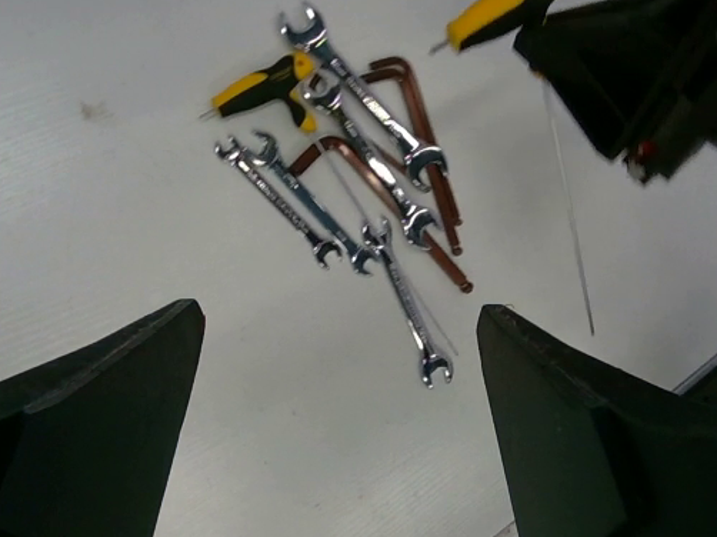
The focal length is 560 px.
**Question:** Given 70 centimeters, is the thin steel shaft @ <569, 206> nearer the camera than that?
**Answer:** yes

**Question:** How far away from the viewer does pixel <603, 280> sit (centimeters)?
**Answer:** 52.5 centimeters

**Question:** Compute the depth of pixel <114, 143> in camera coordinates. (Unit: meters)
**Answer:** 0.353 meters

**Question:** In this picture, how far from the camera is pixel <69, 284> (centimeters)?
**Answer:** 34.7 centimeters

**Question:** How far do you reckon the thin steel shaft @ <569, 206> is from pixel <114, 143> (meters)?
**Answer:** 0.380 meters

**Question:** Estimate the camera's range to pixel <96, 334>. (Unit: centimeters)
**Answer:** 35.4 centimeters

